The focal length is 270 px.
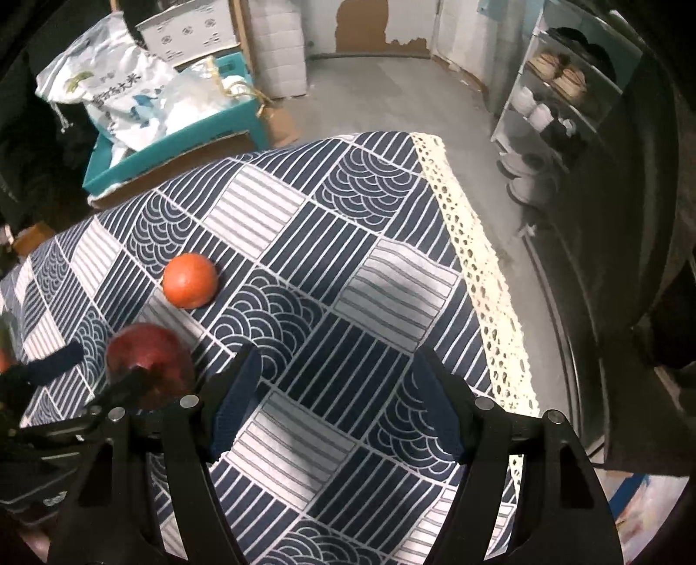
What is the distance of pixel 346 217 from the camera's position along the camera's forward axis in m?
0.224

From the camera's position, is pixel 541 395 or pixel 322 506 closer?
pixel 322 506

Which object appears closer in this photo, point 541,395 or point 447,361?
point 447,361

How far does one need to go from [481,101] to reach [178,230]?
138.0 cm

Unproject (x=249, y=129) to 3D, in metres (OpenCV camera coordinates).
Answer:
(-0.140, -0.247, 0.370)

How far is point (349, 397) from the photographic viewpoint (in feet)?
0.574

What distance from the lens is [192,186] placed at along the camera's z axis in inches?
8.96

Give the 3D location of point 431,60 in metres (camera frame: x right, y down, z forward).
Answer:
(0.565, -1.313, 1.116)

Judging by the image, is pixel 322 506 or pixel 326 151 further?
pixel 326 151

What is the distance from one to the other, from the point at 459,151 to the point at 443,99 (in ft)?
1.282

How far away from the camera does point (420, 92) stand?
0.939 m

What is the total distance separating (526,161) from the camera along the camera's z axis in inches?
27.35

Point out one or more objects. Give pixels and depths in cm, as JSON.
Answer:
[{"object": "orange", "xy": [190, 280], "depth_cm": 17.5}, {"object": "apple", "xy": [148, 361], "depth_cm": 13.9}]

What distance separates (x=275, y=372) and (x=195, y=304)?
0.264ft

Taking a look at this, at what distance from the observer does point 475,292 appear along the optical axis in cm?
17.7

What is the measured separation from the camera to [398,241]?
0.677 feet

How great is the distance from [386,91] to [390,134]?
985mm

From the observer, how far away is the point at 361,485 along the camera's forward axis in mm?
147
